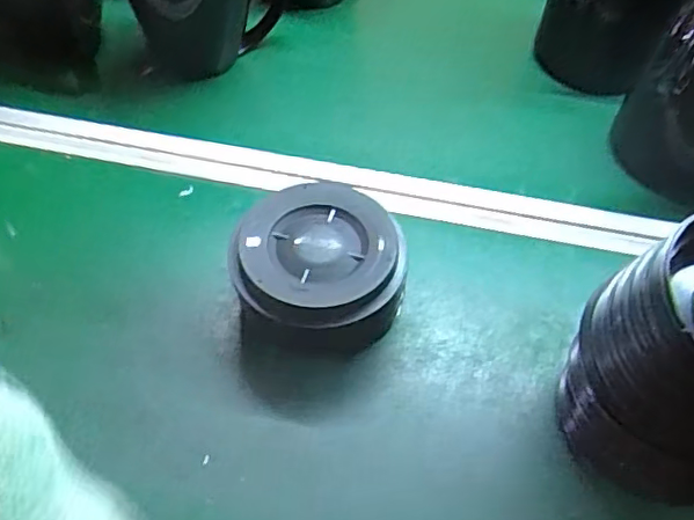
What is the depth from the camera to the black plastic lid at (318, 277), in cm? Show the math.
Opposite edges: (228, 268), (407, 270)
Real span across the line of sight ≈ 13.0 cm
Span in the image = √((407 - 228)² + (270 - 268)²) = 179 px
Focal length ≈ 660 px
Depth = focal length · real span / span in the image = 660 · 13.0 / 179 = 47.9 cm
